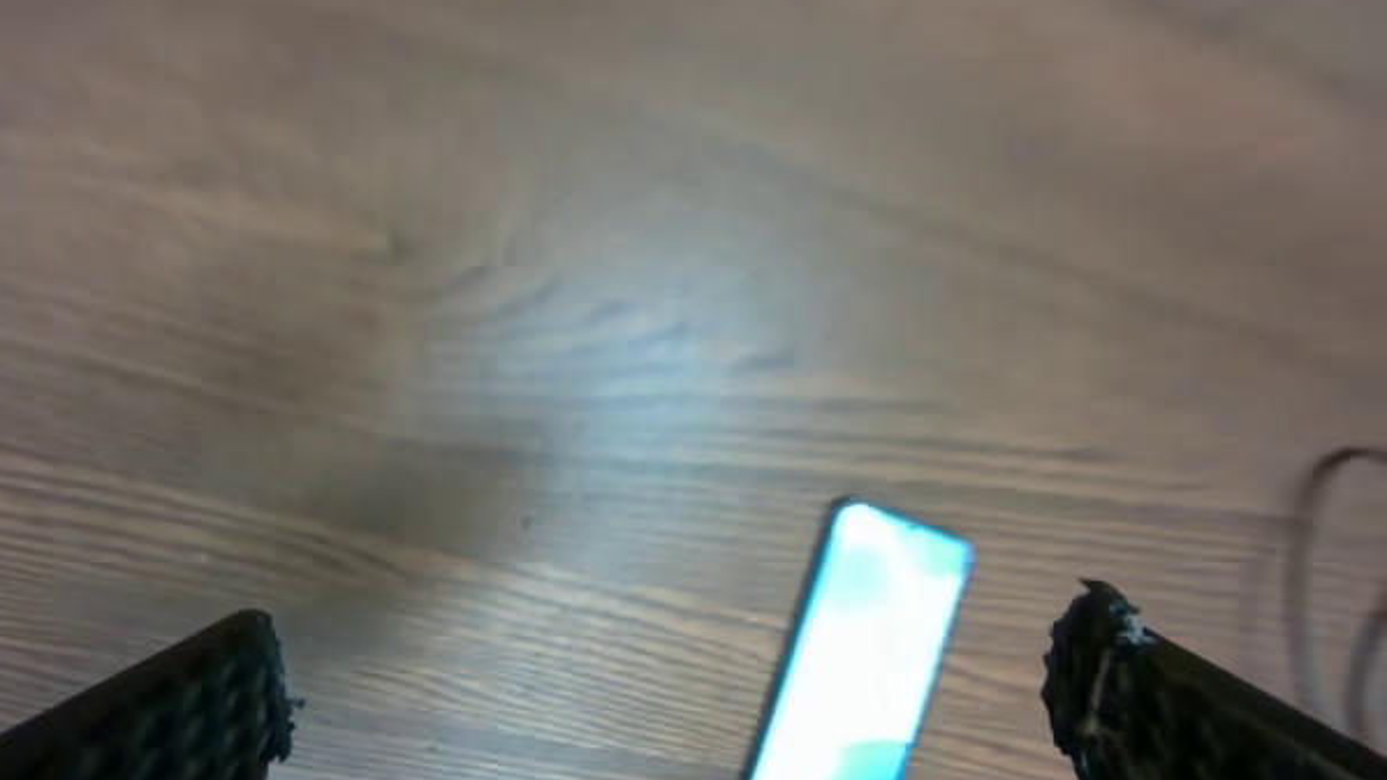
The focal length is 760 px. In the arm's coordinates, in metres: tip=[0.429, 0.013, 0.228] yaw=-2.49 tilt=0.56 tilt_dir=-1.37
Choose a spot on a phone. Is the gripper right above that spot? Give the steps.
Phone: pixel (885, 584)
Spot straight below the gripper: (502, 490)
Gap right in the picture ~ 0.180 m
Gap up in the picture ~ -0.046 m
Picture right, in the arm's axes = (cos(yaw), sin(yaw)) = (cos(-2.49), sin(-2.49)) = (-0.795, -0.606)
Picture up, in the arm's axes = (-sin(yaw), cos(yaw)) = (0.606, -0.795)
Move = gap right * picture right + gap up * picture up = 0.180 * (-0.795, -0.606) + (-0.046) * (0.606, -0.795) = (-0.171, -0.073) m
Goal = tip + move = (0.429, 0.013) + (-0.171, -0.073) = (0.258, -0.060) m
Distance to move = sqrt((-0.171)**2 + (-0.073)**2) = 0.186 m
Lined up (within 0.02 m)? 0.186 >= 0.02, so no
